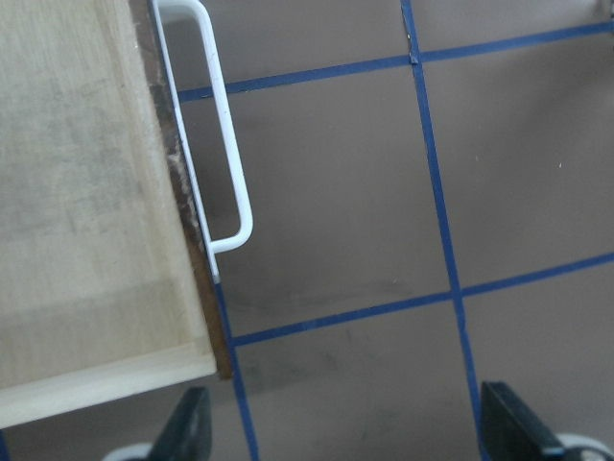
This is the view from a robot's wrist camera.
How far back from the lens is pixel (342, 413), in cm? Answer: The depth is 45.8 centimetres.
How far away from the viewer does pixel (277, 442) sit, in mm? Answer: The depth is 454 millimetres.
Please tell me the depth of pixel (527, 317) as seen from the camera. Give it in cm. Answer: Roughly 47.1 centimetres.
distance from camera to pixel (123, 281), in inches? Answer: Pixel (123, 281) sits about 12.0 inches away.
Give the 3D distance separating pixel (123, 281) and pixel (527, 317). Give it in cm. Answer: Somewhere around 39.9 centimetres.
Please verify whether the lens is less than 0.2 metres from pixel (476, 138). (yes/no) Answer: No
